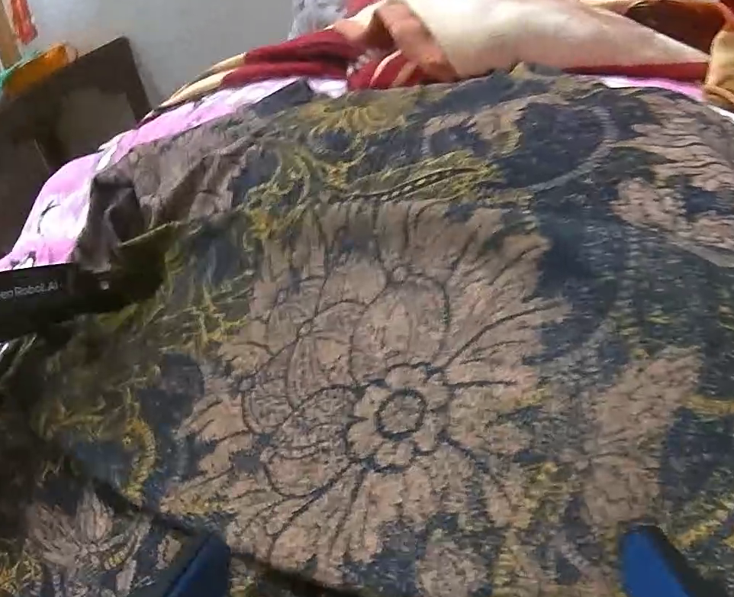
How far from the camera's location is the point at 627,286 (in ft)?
0.392

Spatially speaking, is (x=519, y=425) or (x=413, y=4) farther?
(x=413, y=4)

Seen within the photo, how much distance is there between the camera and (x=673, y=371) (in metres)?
0.101

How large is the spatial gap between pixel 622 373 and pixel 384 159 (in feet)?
0.423

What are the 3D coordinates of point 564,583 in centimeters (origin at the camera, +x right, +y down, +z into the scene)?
(4.3, 6.1, 8.3)

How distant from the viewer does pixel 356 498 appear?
11.3 centimetres

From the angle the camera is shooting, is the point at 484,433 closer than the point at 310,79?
Yes

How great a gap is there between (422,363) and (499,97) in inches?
5.16

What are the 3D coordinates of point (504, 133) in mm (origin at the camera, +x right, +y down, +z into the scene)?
(50, -65, 169)

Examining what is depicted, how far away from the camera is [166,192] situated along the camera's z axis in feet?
0.823

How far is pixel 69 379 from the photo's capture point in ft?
0.633

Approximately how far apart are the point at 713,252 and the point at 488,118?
103 millimetres

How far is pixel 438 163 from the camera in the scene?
0.579 ft

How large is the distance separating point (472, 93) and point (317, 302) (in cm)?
12.2

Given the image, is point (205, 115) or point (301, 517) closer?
point (301, 517)

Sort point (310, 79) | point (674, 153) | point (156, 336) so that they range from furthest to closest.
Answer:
1. point (310, 79)
2. point (156, 336)
3. point (674, 153)

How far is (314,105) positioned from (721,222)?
0.207 metres

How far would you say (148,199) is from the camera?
9.98 inches

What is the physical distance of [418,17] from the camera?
258 millimetres

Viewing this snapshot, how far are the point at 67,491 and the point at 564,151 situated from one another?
227mm

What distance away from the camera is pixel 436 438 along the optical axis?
118mm

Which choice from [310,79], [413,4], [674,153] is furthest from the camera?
[310,79]

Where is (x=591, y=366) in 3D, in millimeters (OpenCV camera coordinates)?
(59, 16, 113)
